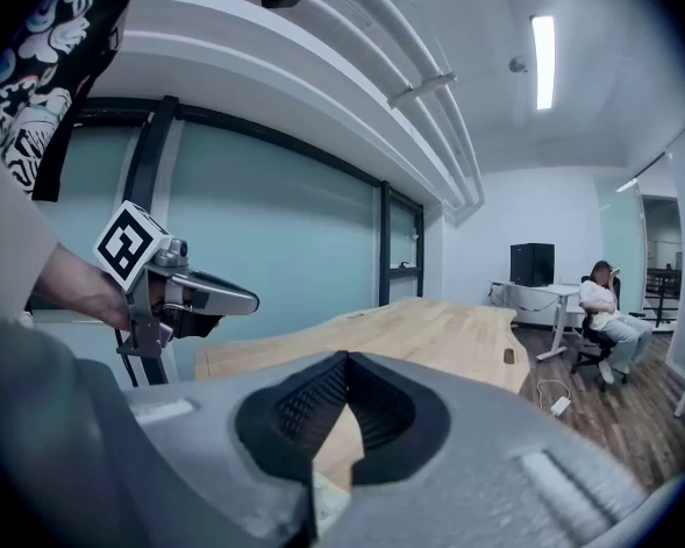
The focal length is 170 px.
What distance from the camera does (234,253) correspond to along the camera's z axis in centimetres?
84.8

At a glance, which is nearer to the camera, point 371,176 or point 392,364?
point 392,364

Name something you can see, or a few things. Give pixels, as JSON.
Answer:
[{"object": "seated person", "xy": [607, 311]}]

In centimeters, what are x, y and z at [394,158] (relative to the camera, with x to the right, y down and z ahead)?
(41.7, -91.4, 121.1)

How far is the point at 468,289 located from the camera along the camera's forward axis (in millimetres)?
2675

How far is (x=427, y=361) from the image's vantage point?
1.509ft

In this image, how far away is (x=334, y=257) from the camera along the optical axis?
1.33 meters

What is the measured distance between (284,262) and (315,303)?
1.235 feet

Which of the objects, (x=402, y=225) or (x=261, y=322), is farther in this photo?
(x=402, y=225)

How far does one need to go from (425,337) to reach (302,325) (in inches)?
32.20

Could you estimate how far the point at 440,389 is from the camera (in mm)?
61

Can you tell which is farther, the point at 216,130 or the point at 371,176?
the point at 371,176

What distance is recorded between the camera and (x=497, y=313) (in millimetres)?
816

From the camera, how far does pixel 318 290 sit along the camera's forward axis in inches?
49.19

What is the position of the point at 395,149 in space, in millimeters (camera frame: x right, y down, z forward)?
(459, -1064, 1275)

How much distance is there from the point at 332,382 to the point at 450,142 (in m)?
2.98

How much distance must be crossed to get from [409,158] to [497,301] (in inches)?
96.64

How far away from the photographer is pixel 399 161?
1.26m
